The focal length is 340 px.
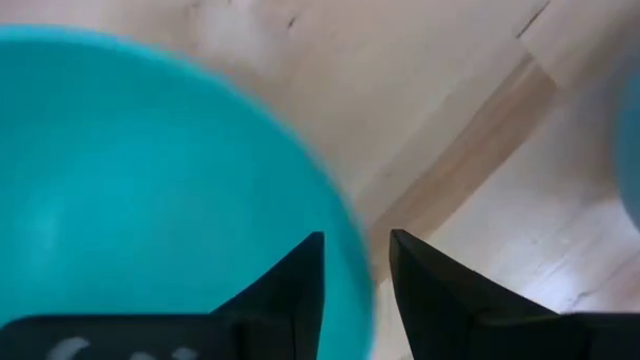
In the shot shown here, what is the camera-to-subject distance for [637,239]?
0.592 ft

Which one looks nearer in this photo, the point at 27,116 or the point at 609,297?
the point at 27,116

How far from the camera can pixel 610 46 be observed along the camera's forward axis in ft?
0.492

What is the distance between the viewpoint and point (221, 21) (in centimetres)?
13.9

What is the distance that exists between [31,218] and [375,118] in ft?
0.523

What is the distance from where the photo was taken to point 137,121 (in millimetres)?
143

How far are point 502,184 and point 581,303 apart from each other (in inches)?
3.69

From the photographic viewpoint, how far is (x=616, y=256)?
0.601 feet

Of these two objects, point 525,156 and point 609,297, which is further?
point 609,297

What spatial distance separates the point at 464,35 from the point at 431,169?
5.9 centimetres

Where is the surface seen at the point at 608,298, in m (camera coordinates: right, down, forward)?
(0.165, 0.068, 0.191)

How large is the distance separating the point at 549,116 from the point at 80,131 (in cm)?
20.6

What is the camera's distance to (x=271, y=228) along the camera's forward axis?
6.37 inches

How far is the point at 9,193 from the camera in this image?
14.5 cm

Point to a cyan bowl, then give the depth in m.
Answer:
(140, 183), 0.156 m

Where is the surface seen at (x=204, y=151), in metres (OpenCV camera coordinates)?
(-0.051, -0.012, 0.151)

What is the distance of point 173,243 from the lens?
0.543ft

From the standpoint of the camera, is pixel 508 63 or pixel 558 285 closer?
pixel 508 63
